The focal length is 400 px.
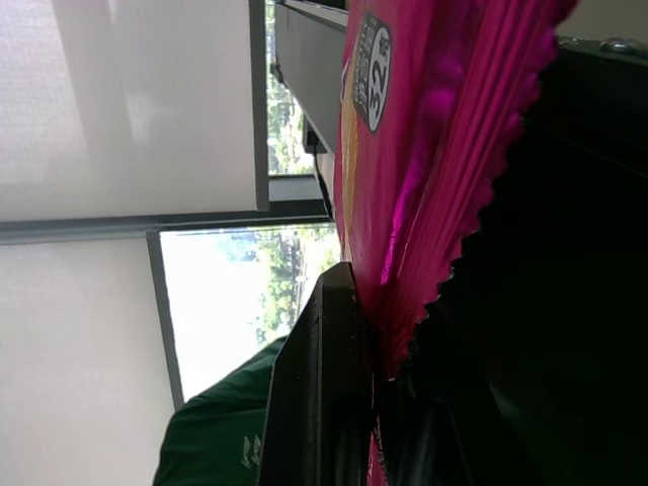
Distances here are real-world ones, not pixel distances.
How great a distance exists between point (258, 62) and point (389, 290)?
2.695 feet

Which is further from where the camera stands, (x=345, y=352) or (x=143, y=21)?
(x=143, y=21)

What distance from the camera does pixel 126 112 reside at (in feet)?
2.501

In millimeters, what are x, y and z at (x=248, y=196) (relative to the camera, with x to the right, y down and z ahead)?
(-168, -105, 891)

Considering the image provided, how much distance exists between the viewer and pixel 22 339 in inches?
35.02

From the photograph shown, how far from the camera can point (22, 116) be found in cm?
72.4

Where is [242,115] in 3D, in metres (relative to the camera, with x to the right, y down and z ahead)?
(-0.168, -0.265, 0.821)

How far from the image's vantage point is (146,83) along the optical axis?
748 mm

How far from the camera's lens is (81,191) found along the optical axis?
804 mm

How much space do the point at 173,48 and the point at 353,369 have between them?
82.3cm

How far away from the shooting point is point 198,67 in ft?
2.489

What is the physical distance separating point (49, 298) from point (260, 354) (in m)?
0.504

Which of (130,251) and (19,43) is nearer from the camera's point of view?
(19,43)

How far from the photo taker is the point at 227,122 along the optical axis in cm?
81.7

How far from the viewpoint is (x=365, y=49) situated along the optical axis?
0.074 metres

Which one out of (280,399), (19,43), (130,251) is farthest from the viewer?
(130,251)

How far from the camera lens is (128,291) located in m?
0.904

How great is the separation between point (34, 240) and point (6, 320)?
22.1cm

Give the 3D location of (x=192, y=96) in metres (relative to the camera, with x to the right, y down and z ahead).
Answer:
(-0.257, -0.290, 0.780)

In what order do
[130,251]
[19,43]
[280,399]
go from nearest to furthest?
[280,399], [19,43], [130,251]

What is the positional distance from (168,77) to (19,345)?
27.21 inches
